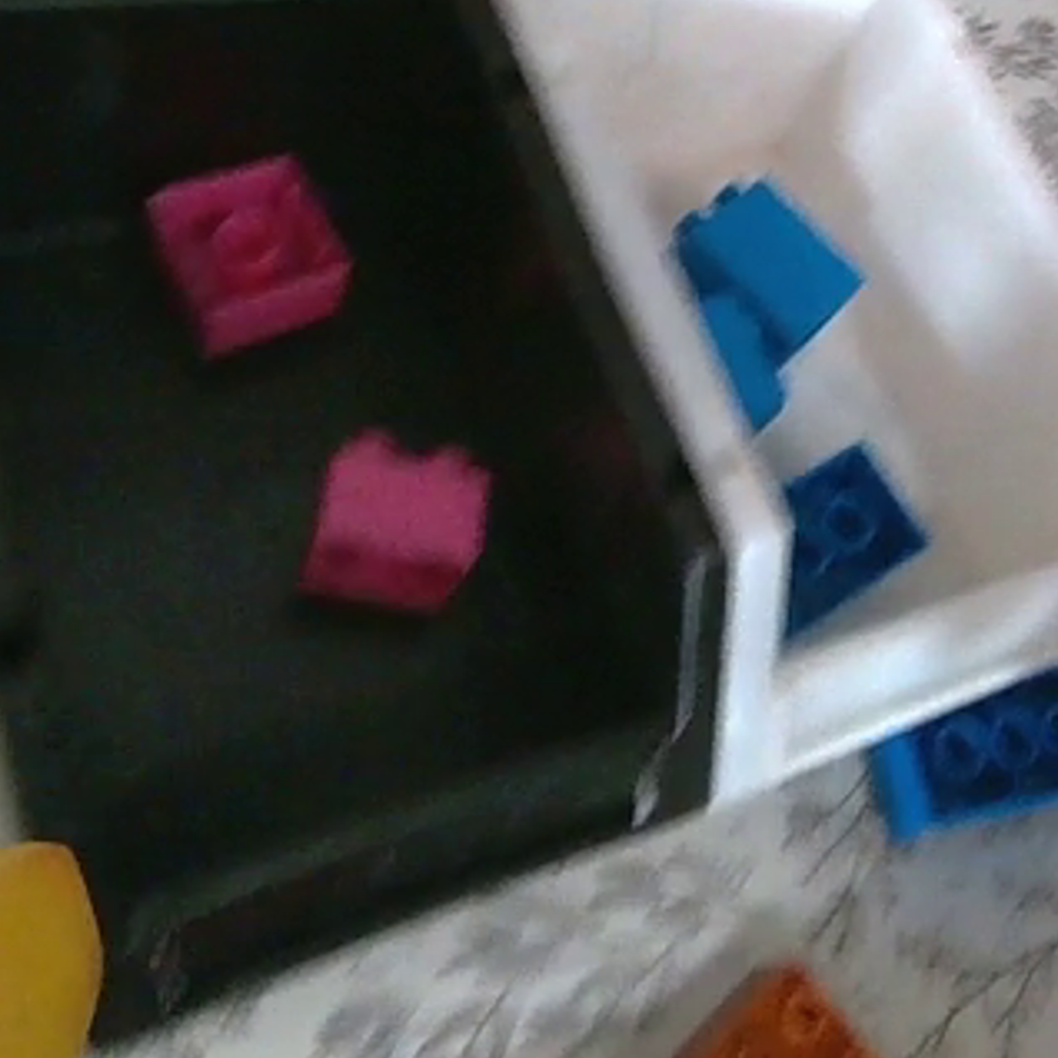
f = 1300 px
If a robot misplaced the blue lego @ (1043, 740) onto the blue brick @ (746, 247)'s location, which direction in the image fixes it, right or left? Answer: Right
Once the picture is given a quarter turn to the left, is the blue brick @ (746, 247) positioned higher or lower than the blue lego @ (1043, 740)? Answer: Lower
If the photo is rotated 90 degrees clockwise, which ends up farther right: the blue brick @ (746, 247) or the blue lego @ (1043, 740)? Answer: The blue brick
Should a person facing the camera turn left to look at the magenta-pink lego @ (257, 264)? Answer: No
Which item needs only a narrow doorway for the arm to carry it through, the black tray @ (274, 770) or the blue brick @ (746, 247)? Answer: The blue brick
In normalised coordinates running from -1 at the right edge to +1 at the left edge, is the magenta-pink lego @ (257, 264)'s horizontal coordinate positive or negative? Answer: Positive
